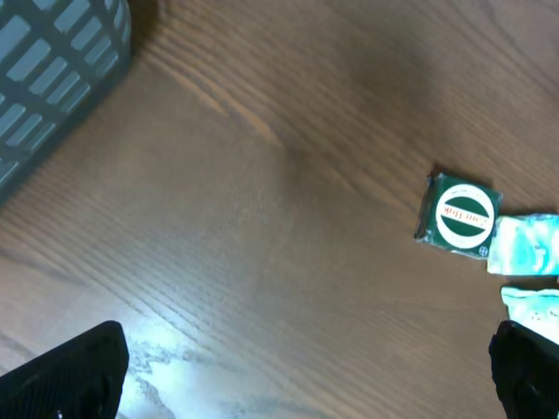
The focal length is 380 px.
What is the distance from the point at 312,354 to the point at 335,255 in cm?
8.8

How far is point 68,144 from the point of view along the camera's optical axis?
0.32 meters

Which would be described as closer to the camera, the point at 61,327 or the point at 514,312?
the point at 61,327

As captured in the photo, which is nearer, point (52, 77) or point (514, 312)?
point (52, 77)

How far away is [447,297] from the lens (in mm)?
339

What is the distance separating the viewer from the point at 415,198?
34.5 centimetres

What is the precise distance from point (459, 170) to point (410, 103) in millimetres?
80

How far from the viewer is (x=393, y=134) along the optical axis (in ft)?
1.14

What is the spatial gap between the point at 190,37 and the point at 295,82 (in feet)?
0.33

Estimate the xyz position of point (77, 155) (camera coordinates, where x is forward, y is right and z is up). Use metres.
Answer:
(0.325, -0.167, 0.045)

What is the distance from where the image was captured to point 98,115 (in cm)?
32.8

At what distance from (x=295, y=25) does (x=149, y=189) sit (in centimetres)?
19.9

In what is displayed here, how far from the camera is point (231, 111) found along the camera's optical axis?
33.8cm

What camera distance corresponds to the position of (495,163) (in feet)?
1.16

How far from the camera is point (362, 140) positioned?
1.133 ft

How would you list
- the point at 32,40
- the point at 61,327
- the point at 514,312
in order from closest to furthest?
1. the point at 32,40
2. the point at 61,327
3. the point at 514,312

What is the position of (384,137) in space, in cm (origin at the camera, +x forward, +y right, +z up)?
(34.7, 9.9, 6.7)

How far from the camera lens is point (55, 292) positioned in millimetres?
314

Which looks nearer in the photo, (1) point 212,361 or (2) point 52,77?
(2) point 52,77

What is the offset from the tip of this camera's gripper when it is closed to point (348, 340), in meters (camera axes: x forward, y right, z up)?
(0.234, 0.056, -0.081)

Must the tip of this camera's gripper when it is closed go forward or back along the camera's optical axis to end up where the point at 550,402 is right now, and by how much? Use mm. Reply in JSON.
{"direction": "back", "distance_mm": 24}

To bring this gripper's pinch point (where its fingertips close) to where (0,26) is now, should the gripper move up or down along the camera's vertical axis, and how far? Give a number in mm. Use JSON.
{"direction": "up", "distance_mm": 117}

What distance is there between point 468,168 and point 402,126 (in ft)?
0.25

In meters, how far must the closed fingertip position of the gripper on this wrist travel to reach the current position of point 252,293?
0.24

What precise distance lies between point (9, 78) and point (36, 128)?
0.221 ft

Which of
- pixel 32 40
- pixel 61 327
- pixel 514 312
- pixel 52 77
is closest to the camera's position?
pixel 32 40

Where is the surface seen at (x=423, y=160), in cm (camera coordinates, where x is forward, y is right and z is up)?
(34.8, 13.6, 4.7)
